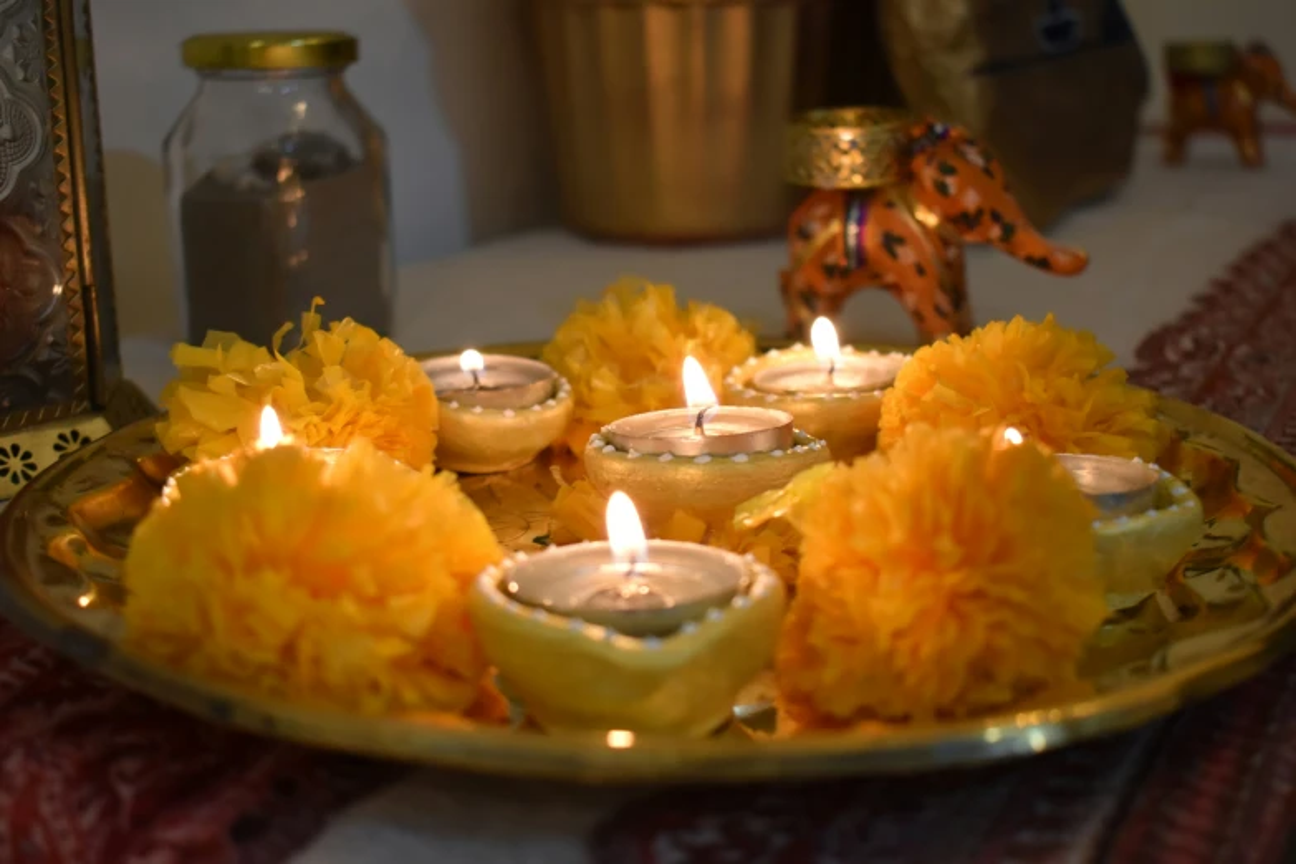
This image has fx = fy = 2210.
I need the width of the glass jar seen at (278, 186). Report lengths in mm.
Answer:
Around 88 millimeters across.
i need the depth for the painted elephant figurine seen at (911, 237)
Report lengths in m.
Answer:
Somewhere near 0.662 meters.
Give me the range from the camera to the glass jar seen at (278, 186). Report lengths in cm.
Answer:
I'd estimate 67.3 centimeters.
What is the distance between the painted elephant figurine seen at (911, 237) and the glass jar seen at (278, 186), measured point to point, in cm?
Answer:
approx 19.2 centimeters
